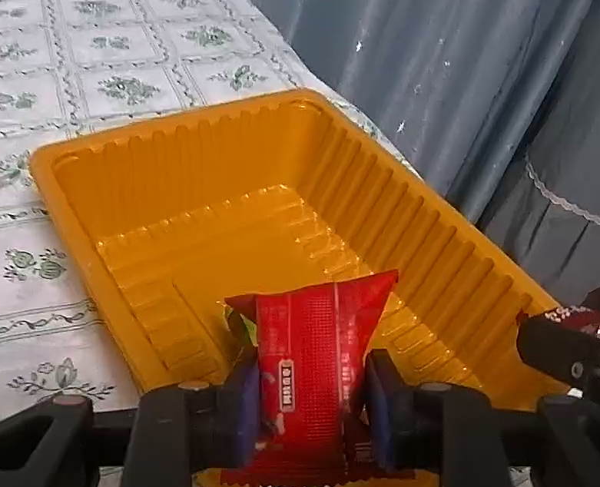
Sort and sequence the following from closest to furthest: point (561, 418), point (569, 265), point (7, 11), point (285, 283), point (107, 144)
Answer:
point (561, 418) < point (107, 144) < point (285, 283) < point (7, 11) < point (569, 265)

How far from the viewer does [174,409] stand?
0.095m

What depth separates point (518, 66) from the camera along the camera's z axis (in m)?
1.273

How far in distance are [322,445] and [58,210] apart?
0.202m

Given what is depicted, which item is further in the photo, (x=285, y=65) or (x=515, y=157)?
(x=515, y=157)

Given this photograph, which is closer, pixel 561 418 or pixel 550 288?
pixel 561 418

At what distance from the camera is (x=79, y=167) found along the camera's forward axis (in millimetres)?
315

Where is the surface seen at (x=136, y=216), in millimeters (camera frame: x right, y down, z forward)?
(-105, -17, 358)

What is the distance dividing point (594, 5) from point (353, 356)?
1293mm

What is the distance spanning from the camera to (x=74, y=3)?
56.3 centimetres

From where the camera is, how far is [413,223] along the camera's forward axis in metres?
0.360

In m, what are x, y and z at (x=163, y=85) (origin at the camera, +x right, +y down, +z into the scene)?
(-0.122, -0.139, 0.485)

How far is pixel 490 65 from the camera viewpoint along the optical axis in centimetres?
124.6

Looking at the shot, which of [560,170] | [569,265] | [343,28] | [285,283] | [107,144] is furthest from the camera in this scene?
[569,265]

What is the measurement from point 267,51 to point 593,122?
87.7 centimetres

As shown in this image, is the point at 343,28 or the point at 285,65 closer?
the point at 285,65

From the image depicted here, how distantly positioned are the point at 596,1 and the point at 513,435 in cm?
131.7

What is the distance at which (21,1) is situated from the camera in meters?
0.544

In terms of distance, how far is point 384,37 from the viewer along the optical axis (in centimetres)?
111.6

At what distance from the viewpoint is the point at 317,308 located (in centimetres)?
14.8

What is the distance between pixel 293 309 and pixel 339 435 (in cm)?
3.5

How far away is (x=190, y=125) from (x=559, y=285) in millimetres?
1322

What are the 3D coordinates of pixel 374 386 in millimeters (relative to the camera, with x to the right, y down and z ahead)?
(17, 33, 128)
